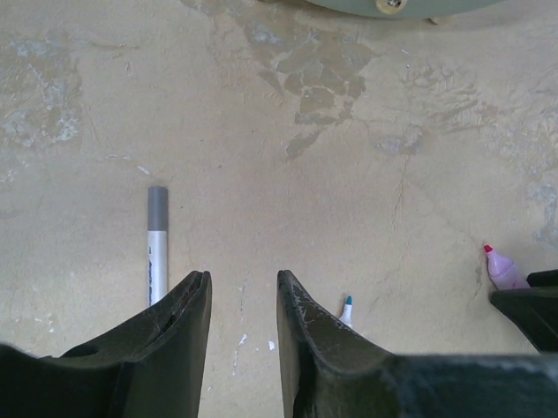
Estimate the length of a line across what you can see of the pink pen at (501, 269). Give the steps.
Physical size: about 2.3 cm
Edge pixels: (489, 277), (513, 262)
Size in pixels = sqrt((513 - 489)^2 + (277 - 262)^2) = 28 px
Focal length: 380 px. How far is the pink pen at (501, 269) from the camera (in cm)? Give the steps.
Distance from the camera = focal length * physical size / size in pixels = 380 * 2.3 / 28 = 31.2 cm
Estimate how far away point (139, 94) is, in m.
0.269
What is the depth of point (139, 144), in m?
0.267
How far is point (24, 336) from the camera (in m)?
0.245
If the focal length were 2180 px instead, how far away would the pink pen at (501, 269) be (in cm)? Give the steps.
Distance from the camera = focal length * physical size / size in pixels = 2180 * 2.3 / 28 = 179.1 cm
